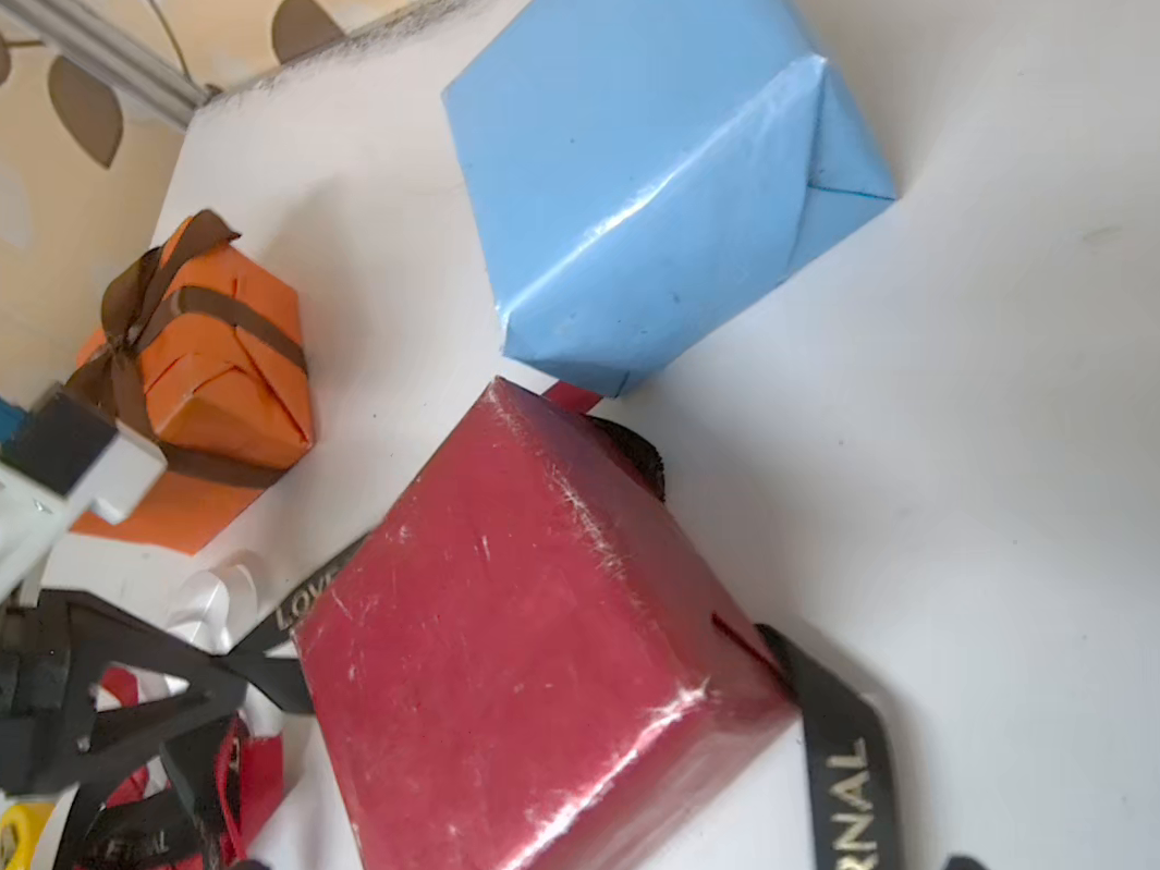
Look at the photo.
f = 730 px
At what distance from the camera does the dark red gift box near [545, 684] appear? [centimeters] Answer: The camera is 21.3 centimeters from the dark red gift box near [545, 684].
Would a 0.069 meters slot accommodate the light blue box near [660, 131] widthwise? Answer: No
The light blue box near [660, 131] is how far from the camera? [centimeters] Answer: Roughly 24.2 centimeters from the viewpoint.
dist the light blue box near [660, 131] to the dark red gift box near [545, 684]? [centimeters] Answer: Roughly 17.0 centimeters.
